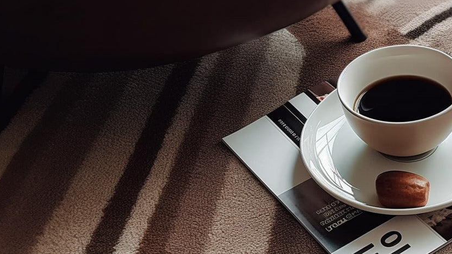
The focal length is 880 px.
[request] Work out how far the coffee cup rim located at (402, 123) is from the dark brown object located at (401, 189). Give it in centimeters.
[reply] approximately 5.1 cm
[request] If I'm looking through this camera, how far away is the white coffee cup (centimeters)?
[reply] approximately 60.7 cm
[request] How much distance separates the camera from the spot at (91, 10) (centimeters)?
[reply] approximately 62.1 cm
[request] How much distance separates the camera from the white saucer (centimeters)?
[reply] approximately 65.7 cm
